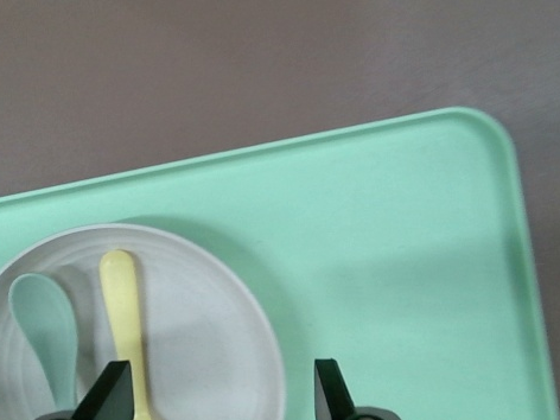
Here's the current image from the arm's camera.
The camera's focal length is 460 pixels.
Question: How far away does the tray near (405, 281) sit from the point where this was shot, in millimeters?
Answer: Close to 285 mm.

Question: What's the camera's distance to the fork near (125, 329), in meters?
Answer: 0.276 m.

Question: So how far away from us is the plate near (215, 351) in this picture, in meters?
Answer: Roughly 0.284 m from the viewpoint.

